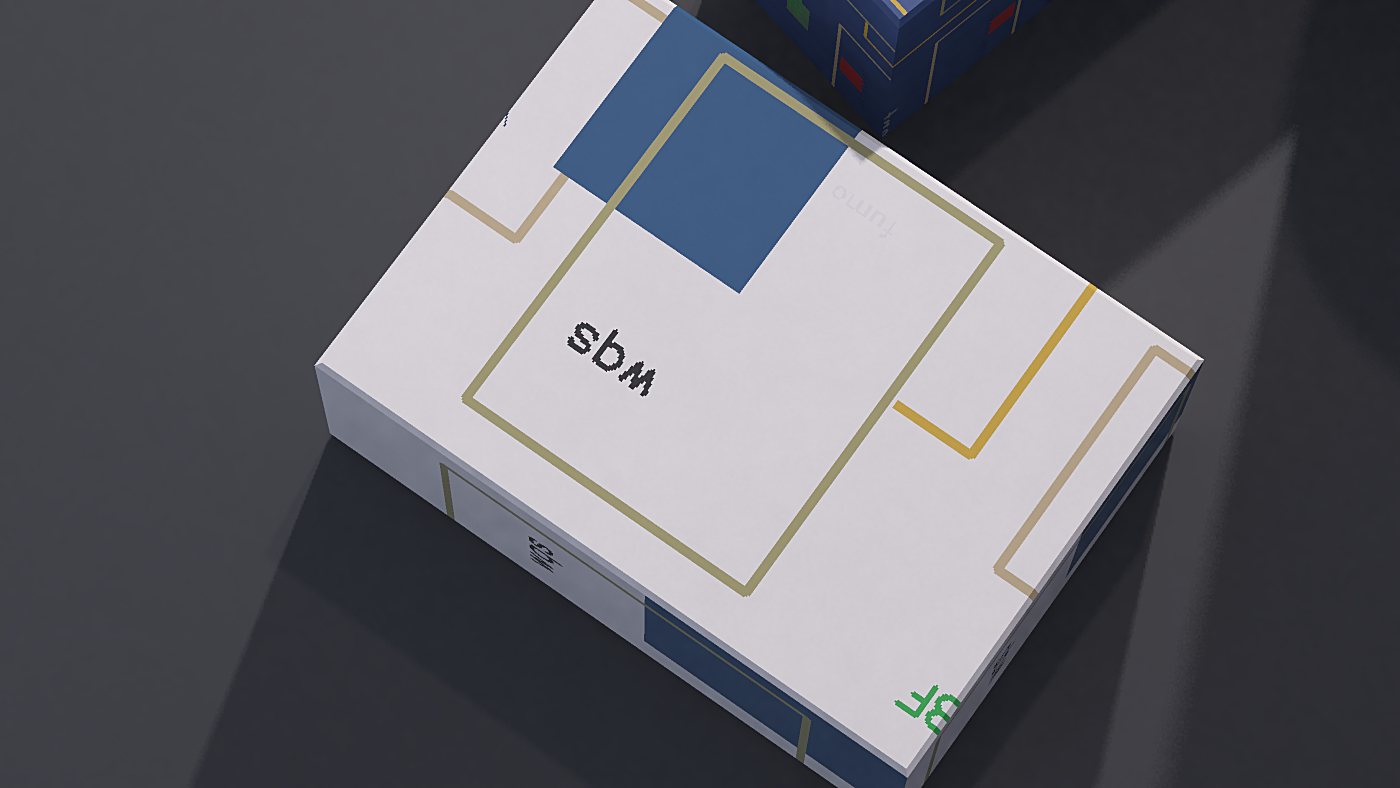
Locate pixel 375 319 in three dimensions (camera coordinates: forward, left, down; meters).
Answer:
(0.667, 0.046, -0.011)

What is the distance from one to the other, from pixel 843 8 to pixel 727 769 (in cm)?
11.2

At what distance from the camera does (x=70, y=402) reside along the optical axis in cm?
70.1

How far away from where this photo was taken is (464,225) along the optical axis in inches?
26.41

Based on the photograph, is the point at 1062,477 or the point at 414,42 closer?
the point at 1062,477

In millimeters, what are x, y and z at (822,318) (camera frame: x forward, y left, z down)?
(668, -17, -11)

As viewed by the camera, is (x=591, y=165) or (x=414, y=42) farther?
(x=414, y=42)

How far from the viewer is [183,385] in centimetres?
70.2

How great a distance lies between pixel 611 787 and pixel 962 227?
96mm

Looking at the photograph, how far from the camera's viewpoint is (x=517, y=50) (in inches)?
28.26

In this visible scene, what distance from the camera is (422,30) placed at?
718mm

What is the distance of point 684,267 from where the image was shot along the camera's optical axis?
67.0 centimetres

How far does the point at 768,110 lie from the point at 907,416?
49 millimetres

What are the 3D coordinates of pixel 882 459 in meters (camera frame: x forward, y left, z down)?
(0.662, -0.026, 0.009)

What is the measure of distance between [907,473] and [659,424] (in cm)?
3.5

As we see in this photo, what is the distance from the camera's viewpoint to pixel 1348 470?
0.701 metres

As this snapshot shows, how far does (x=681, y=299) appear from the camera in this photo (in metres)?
0.668

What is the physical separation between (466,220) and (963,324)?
7.2cm

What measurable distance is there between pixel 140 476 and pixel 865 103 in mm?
121

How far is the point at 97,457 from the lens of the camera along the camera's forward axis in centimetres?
69.9
